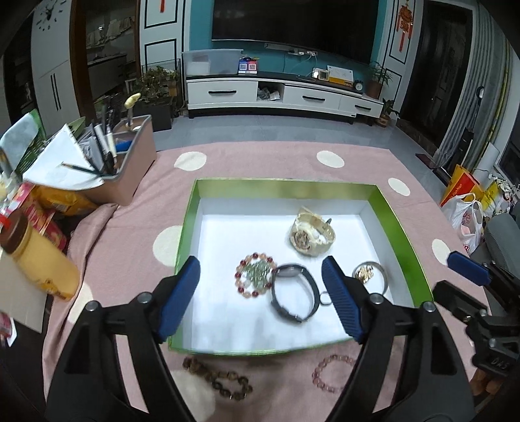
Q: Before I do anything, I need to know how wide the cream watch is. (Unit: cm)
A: 6.0 cm
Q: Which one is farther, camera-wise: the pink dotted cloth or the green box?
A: The pink dotted cloth
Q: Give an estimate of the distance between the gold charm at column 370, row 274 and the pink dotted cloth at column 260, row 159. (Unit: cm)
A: 31.0 cm
